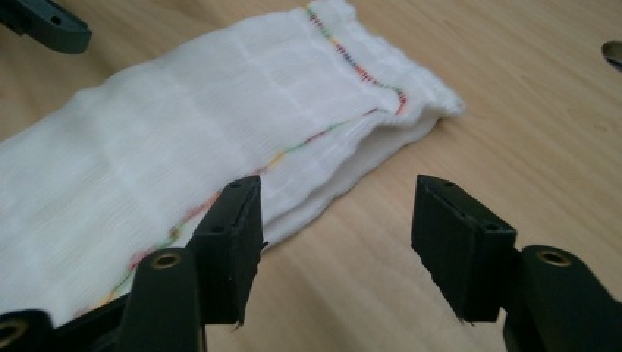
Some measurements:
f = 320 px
How much distance separates the camera from the point at x=96, y=170, in cm? Answer: about 16.6cm
How much distance separates the camera from the cloth at x=220, y=125, in cm? Answer: about 18.2cm
How much distance separates the camera from the point at x=527, y=110, in cm? Answer: about 22.1cm
How much distance separates the camera from the point at x=247, y=209, in cm? Answer: about 8.0cm
How much distance separates the camera from the point at x=253, y=35, in cm? Answer: about 20.5cm
How much distance separates the camera from the point at x=132, y=239, in cm? Answer: about 15.1cm
Please tell me the depth of the point at x=345, y=147 as seen from the camera. Report lengths in cm. Answer: about 17.4cm
distance from camera to the point at x=204, y=41, in cm? Answer: about 20.2cm
